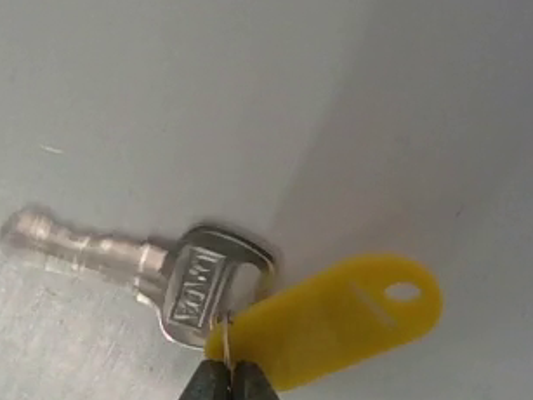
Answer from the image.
To back away from the yellow-orange tag located at [356, 310], should the gripper move toward the right or left side of the image?
A: right
B: left
B
To decrease the gap between the small silvery key located at [197, 275] and the yellow-orange tag located at [356, 310] by moving only the small silvery key located at [197, 275], do I sweep it left or right in the image?
A: right
B: left
A
